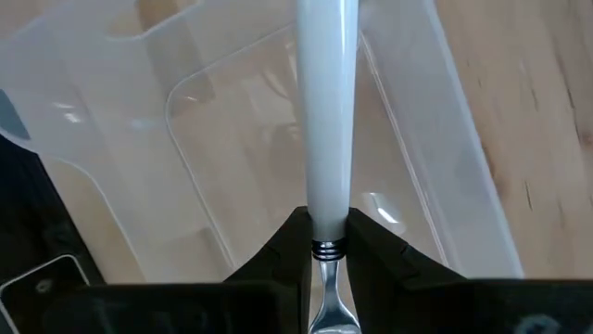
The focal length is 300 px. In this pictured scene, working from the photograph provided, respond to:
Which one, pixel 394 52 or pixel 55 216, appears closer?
pixel 394 52

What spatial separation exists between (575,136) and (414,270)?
0.455 feet

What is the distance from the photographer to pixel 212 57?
160 millimetres

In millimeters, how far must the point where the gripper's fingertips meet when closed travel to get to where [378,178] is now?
62

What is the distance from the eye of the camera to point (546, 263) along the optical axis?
0.158 metres

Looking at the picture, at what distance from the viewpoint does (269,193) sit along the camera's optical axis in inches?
6.82

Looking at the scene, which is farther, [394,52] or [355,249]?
[394,52]

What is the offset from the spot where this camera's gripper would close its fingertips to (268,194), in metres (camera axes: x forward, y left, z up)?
(0.064, 0.030, 0.003)

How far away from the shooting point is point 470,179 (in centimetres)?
15.4

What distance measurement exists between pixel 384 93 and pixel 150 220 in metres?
0.161

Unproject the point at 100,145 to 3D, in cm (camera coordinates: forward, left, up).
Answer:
(18.5, 12.5, 1.4)

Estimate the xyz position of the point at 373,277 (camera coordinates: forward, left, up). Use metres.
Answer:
(0.071, -0.017, -0.026)

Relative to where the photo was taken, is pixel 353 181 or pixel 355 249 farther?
pixel 353 181

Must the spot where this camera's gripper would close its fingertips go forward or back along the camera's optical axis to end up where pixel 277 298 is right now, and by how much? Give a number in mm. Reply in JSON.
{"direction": "back", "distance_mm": 72}

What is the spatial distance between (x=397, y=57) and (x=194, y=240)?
15.9 centimetres

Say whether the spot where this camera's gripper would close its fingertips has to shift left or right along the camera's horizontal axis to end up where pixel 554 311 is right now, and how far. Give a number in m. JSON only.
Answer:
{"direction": "right", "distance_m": 0.019}

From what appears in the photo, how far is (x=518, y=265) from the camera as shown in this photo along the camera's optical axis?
0.160 metres

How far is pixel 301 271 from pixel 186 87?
0.456ft

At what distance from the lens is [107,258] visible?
205 mm

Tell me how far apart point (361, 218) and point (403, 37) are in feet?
0.325

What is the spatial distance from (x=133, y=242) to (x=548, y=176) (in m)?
0.244

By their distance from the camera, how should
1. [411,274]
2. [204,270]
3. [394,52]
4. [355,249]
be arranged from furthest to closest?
[204,270], [394,52], [355,249], [411,274]

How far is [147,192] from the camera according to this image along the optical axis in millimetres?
187

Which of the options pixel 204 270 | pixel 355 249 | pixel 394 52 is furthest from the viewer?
pixel 204 270

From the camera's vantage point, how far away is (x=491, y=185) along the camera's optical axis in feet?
0.503

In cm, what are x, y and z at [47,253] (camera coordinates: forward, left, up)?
(18.8, 16.1, -5.4)

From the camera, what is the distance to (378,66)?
0.490ft
